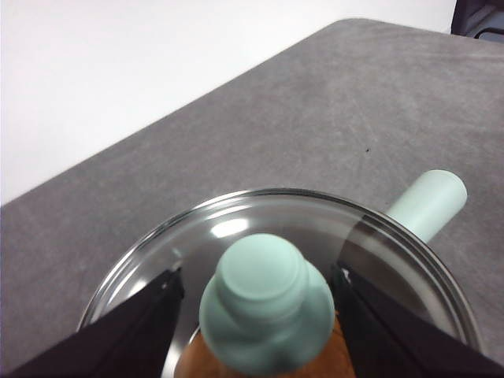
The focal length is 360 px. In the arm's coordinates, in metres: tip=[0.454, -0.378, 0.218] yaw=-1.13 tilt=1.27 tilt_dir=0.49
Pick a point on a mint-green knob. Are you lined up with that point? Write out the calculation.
Mint-green knob: at (264, 303)
Where the gripper would land, going straight down: (260, 275)
Gap right in the image ~ 0.002 m
Gap up in the image ~ -0.014 m
Image right, in the arm's axes = (cos(yaw), sin(yaw)) = (cos(-1.13), sin(-1.13)) = (0.427, -0.904)
Image up, in the arm's axes = (-sin(yaw), cos(yaw)) = (0.904, 0.427)
Move = gap right * image right + gap up * image up = 0.002 * (0.427, -0.904) + (-0.014) * (0.904, 0.427) = (-0.012, -0.008) m
New position = tip + move = (0.454, -0.378) + (-0.012, -0.008) = (0.442, -0.386) m
Length of the move = sqrt((-0.012)**2 + (-0.008)**2) = 0.014 m
Lined up (within 0.02 m)? 0.014 < 0.02, so yes
